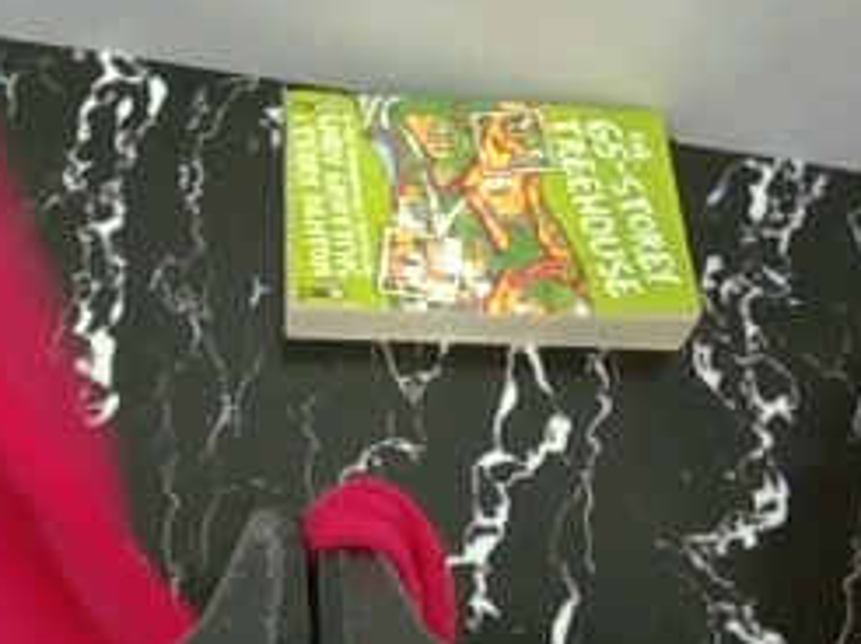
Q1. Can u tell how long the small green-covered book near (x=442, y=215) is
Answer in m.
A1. 0.197 m

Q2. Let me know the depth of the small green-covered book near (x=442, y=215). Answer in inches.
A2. 26.5 in

